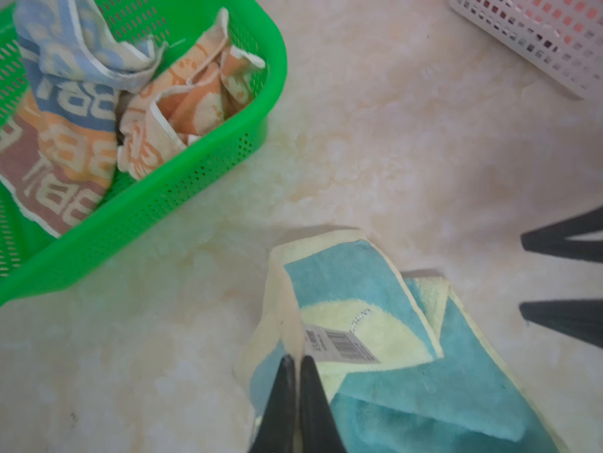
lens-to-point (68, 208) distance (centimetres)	28
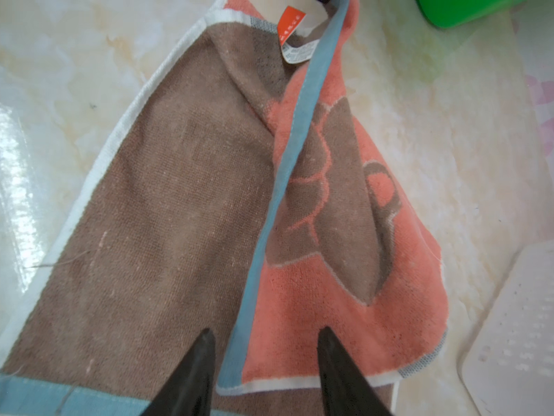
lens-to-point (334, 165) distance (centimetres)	16
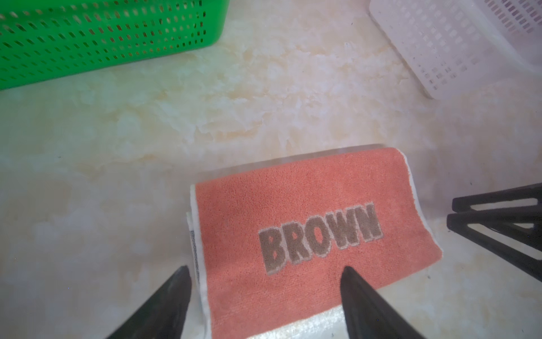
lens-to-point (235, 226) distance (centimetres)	19
